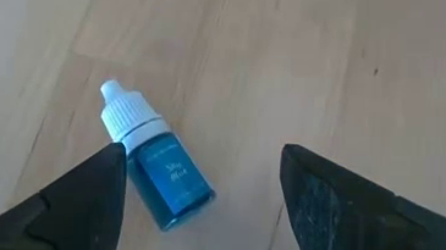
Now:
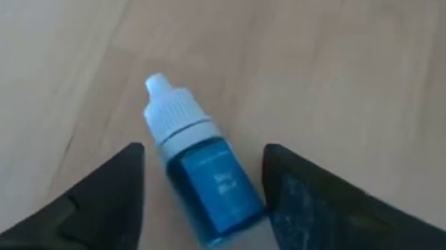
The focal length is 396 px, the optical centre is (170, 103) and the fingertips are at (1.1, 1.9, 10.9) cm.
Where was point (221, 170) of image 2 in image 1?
[172, 161]
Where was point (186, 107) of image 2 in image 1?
[139, 108]
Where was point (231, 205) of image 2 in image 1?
[182, 189]
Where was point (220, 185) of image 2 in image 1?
[172, 174]
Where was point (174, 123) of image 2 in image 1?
[128, 123]
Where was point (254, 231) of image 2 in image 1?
[205, 210]
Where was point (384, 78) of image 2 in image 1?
[311, 77]
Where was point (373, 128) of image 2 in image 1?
[301, 121]
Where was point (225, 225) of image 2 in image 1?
[178, 207]
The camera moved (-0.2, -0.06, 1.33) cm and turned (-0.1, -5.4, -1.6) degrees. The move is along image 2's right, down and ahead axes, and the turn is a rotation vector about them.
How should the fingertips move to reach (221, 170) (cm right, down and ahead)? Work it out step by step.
In image 1: (172, 161)
Lens distortion: small
Corrected for the turn = (172, 161) rotated by (0.1, 5.4, 1.6) degrees = (208, 161)
Disparity in x = 208 - 221 = -13 px
Pixels from centre = 208 - 170 = 38 px
Depth = (focal length * move right - pixels from centre * move ahead) / disparity = (396 * (-0.2) - 38 * 1.33) / (-13) = (-79.2 - 50.54) / (-13) = -129.74 / (-13) = 10.0 cm
Right of the camera = (x - centre x) * depth / focal length = (221 - 170) * 10.0 / 396 = 1.3 cm
Down from the camera = (y - centre y) * depth / focal length = (170 - 103) * 10.0 / 396 = 1.7 cm
Offset = (right, down, depth) - fingertips = (1.3, 1.7, 10.0) - (1.1, 1.9, 10.9) = (0.2, -0.2, -0.9) cm
Between the fingers? yes
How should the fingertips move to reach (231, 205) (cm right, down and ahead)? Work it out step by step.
In image 1: (182, 189)
Lens distortion: small
Corrected for the turn = (182, 189) rotated by (0.1, 5.4, 1.6) degrees = (217, 190)
Disparity in y = 190 - 205 = -15 px
Pixels from centre = 190 - 103 = 87 px
Depth = (focal length * move down - pixels from centre * move ahead) / disparity = (396 * (-0.06) - 87 * 1.33) / (-15) = (-23.76 - 115.71) / (-15) = -139.47 / (-15) = 9.3 cm
Right of the camera = (x - centre x) * depth / focal length = (231 - 170) * 9.3 / 396 = 1.4 cm
Down from the camera = (y - centre y) * depth / focal length = (205 - 103) * 9.3 / 396 = 2.4 cm
Offset = (right, down, depth) - fingertips = (1.4, 2.4, 9.3) - (1.1, 1.9, 10.9) = (0.3, 0.5, -1.6) cm
Between the fingers? yes
